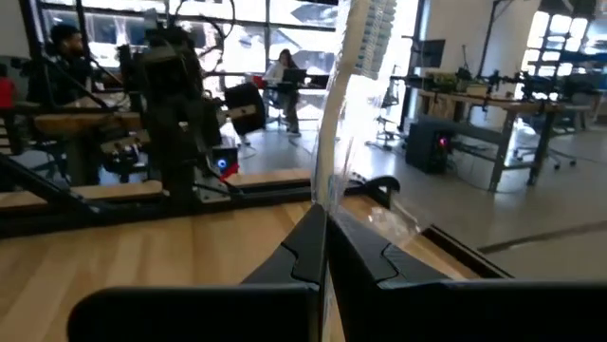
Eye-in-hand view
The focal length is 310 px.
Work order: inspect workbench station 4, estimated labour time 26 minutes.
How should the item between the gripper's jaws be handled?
Grip it gently but firmly so the thin, slippery film doesn't tear or slide out.

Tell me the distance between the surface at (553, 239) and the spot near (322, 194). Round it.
9ft.

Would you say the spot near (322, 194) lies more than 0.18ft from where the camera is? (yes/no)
Yes.

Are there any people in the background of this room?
Yes, there are people sitting in the background.

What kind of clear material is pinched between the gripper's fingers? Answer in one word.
Plastic

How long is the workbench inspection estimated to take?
26 minutes

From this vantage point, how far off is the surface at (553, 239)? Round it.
7ft.

